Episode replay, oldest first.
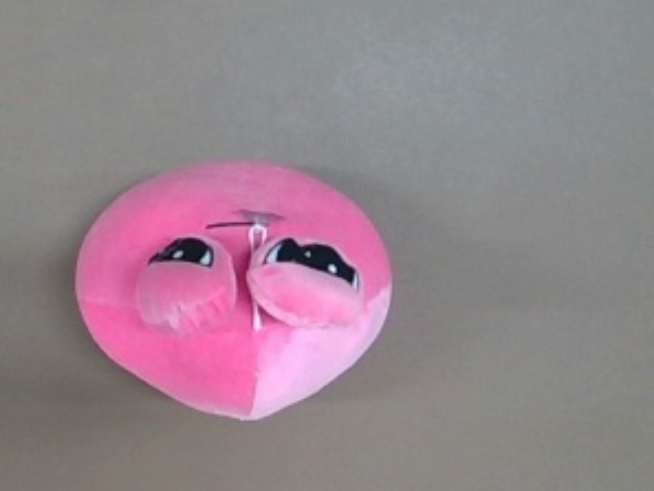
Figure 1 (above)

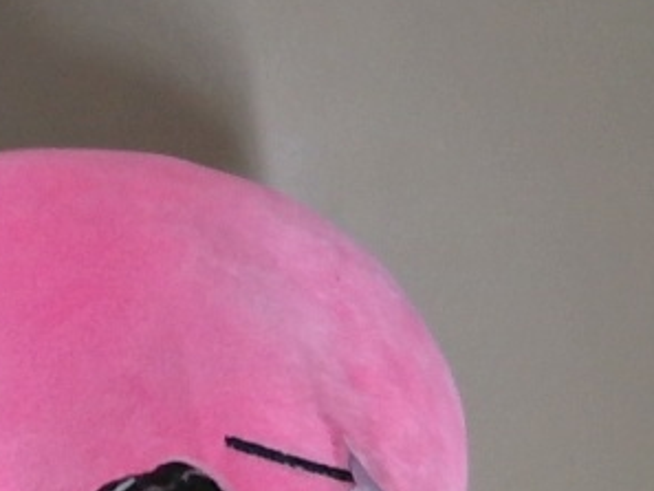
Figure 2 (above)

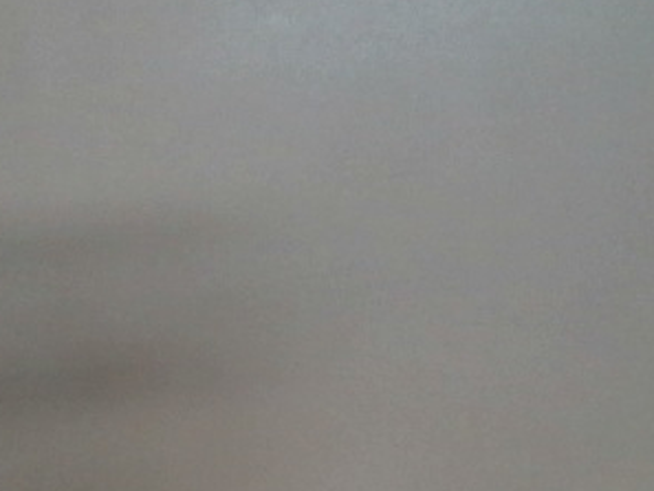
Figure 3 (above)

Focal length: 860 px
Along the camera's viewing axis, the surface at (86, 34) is 57 cm out.
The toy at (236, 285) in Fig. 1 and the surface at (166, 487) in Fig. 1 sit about 24 cm from each other.
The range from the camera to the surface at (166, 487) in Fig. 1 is 60 cm.
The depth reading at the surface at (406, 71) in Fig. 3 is 60 cm.
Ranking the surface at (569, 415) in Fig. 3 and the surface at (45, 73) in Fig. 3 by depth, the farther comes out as the surface at (569, 415) in Fig. 3.
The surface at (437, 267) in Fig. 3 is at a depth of 62 cm.
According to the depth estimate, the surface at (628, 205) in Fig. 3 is 63 cm from the camera.
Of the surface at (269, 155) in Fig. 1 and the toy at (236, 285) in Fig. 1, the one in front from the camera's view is the toy at (236, 285) in Fig. 1.
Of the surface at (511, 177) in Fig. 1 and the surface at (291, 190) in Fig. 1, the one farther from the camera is the surface at (511, 177) in Fig. 1.
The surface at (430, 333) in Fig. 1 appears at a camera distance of 61 cm.
